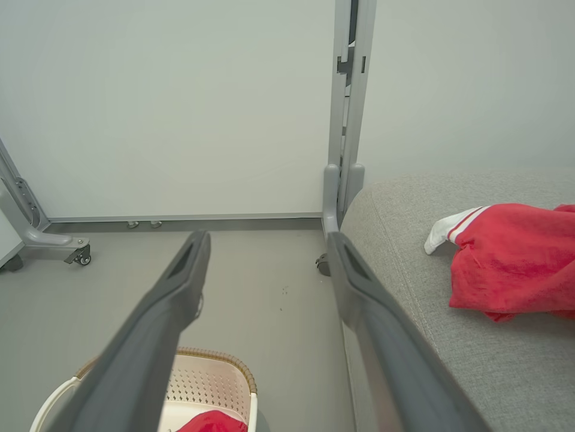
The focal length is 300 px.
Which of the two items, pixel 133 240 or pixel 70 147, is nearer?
pixel 70 147

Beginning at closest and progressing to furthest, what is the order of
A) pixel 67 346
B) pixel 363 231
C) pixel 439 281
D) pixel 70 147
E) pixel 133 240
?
pixel 439 281
pixel 363 231
pixel 67 346
pixel 70 147
pixel 133 240

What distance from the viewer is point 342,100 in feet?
2.406

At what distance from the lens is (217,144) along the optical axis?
31.01 inches

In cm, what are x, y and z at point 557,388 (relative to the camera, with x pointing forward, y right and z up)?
(22.9, 20.2, -12.9)

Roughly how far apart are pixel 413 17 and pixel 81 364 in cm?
102.9

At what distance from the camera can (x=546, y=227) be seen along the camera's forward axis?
0.257 meters

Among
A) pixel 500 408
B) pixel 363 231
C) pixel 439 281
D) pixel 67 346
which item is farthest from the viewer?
pixel 67 346

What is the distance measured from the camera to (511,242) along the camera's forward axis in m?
0.270

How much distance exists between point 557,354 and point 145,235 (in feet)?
3.296

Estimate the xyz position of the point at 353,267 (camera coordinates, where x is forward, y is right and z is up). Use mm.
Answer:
(94, 20, -16)

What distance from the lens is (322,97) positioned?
726 mm

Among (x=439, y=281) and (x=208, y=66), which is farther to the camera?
(x=208, y=66)

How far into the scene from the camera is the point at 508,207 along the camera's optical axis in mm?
295

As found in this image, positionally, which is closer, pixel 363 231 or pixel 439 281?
pixel 439 281

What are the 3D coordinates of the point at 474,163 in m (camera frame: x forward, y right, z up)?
(0.816, 0.489, 0.138)

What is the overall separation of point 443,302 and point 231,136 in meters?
0.631

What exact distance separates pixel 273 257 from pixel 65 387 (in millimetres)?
561

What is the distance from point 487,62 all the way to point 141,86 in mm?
811

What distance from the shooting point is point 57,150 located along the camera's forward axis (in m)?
0.786

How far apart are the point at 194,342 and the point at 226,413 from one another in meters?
0.174

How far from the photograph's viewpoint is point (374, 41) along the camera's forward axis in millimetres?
661

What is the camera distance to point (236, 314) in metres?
0.698
